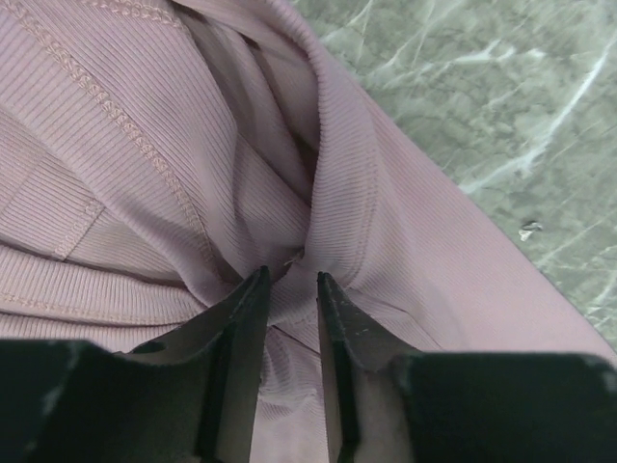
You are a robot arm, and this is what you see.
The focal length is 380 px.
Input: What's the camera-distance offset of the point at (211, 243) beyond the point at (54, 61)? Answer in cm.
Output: 4.1 cm
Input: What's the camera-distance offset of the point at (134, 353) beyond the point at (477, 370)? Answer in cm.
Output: 4.0 cm
